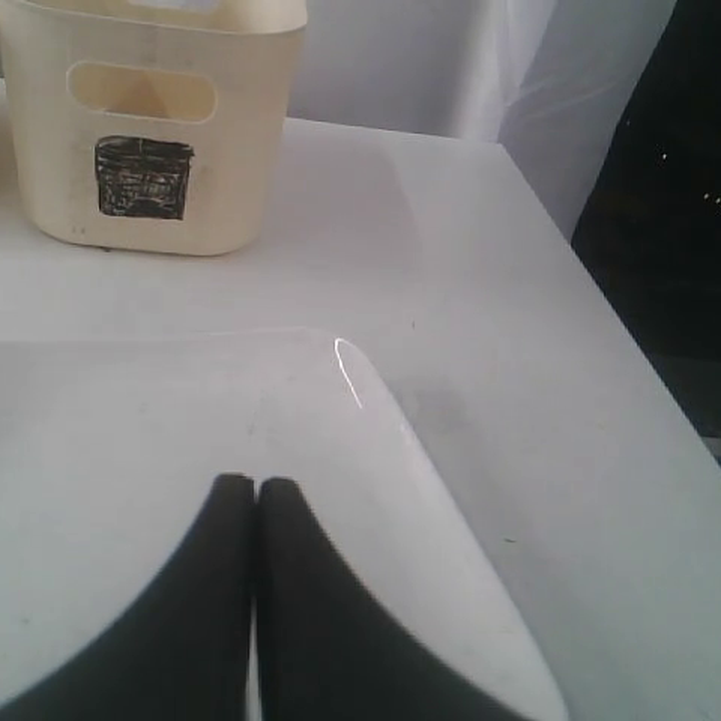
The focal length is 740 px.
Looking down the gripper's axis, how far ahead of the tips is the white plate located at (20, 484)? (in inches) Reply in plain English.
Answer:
Around 7.3 inches to go.
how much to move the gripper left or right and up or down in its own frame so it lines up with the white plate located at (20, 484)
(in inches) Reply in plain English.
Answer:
You'd move 4.0 inches left and 4.2 inches down.
